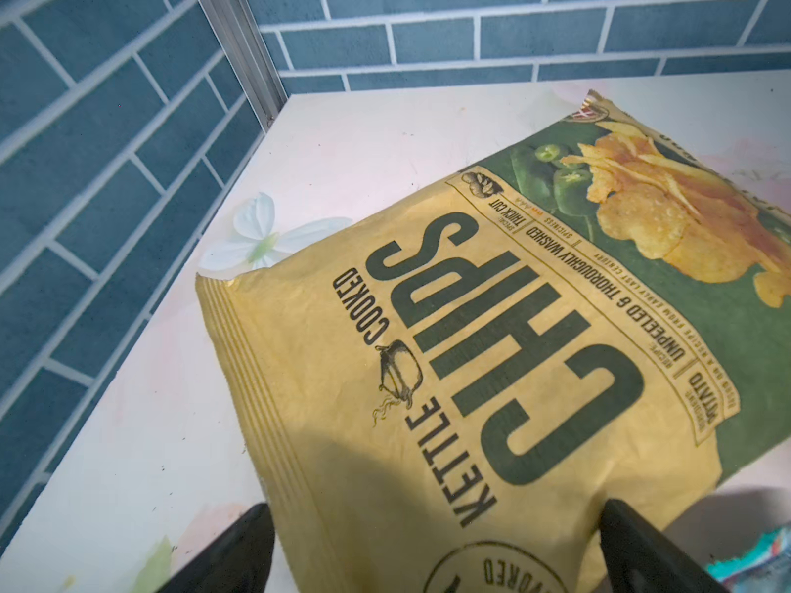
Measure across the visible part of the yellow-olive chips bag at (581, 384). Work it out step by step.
Actual size ≈ 16.0 cm
Edges: (478, 163), (643, 515)
Size in the image = √((643 − 478)² + (515 − 163)²) = 389 px
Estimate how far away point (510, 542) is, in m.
0.08
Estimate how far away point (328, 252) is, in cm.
16.5
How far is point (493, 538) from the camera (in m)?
0.08
